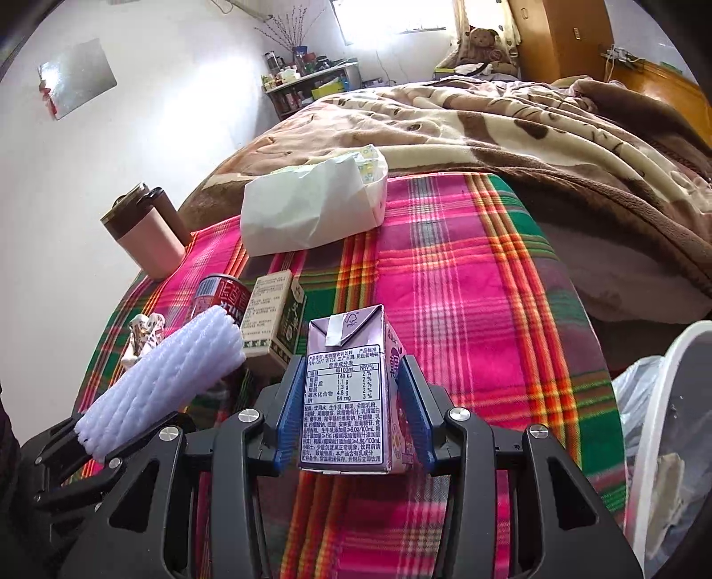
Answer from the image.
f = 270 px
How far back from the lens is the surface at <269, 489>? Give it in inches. 5.0 inches.
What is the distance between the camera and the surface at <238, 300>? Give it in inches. 7.7 inches.
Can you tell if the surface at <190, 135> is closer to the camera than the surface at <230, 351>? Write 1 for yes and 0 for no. 0
